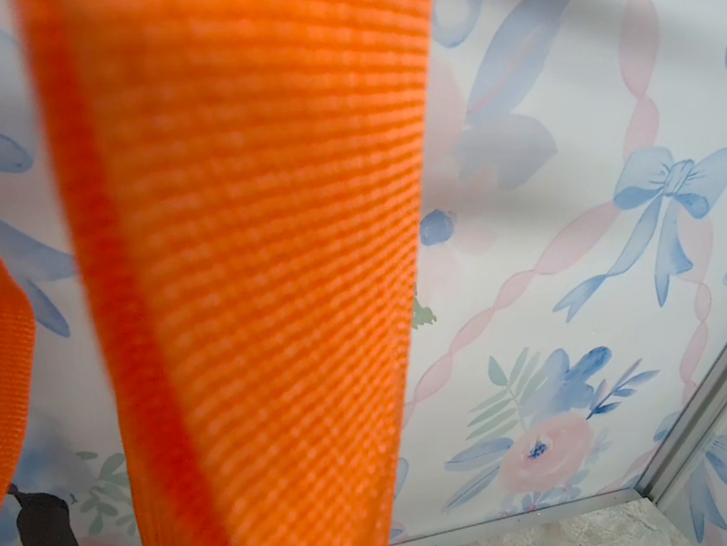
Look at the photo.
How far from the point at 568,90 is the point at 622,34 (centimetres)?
5.0
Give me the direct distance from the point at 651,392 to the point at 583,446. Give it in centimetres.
10.6
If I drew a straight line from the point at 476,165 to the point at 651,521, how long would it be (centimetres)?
54.5
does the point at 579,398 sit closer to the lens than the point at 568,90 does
No.
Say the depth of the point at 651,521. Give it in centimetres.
61.9
